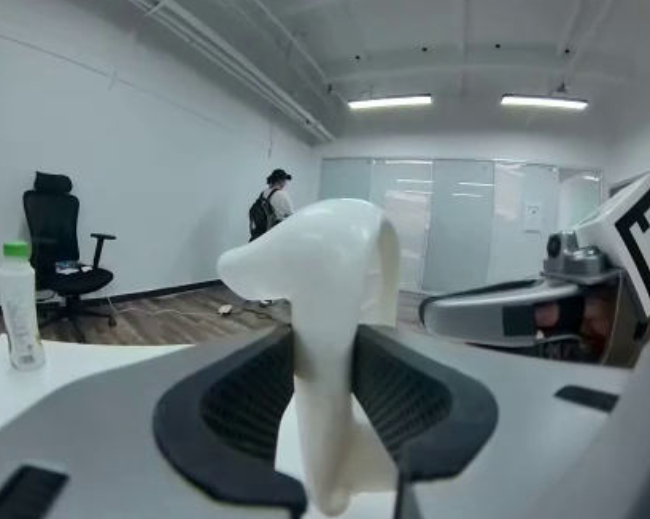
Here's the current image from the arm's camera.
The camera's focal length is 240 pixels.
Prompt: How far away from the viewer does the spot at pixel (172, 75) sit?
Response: ~180.3 centimeters

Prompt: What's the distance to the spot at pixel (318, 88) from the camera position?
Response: ~339.6 centimeters

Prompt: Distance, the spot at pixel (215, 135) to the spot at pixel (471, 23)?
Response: ~366.5 centimeters

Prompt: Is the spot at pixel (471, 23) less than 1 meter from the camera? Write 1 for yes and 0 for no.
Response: 0

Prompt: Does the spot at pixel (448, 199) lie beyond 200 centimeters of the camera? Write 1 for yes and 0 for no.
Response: 1

